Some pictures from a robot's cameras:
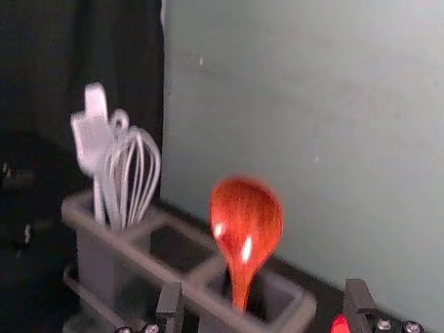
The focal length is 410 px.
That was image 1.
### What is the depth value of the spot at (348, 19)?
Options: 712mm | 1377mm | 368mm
712mm

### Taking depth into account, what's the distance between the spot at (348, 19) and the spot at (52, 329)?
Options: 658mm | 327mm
658mm

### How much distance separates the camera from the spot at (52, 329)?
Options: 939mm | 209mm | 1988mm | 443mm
443mm

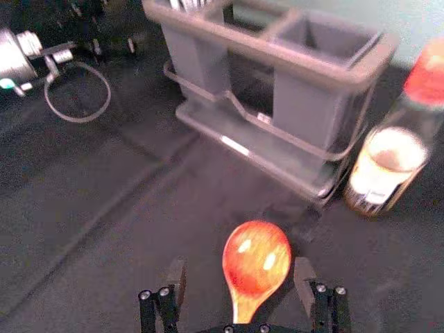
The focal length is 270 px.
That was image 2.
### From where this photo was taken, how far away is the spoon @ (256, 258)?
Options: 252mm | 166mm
252mm

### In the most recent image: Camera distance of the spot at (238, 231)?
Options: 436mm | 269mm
269mm

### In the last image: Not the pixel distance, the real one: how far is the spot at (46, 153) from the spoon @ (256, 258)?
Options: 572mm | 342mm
342mm

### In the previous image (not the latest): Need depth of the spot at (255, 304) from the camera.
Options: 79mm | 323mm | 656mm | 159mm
323mm

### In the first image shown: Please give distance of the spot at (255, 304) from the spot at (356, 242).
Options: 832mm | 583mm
583mm

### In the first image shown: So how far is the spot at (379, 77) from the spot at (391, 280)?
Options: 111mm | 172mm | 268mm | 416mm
416mm

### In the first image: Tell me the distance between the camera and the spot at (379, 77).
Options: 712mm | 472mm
712mm

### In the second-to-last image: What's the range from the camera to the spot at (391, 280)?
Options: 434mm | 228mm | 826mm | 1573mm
826mm

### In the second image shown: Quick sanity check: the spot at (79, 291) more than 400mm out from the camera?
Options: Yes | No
No

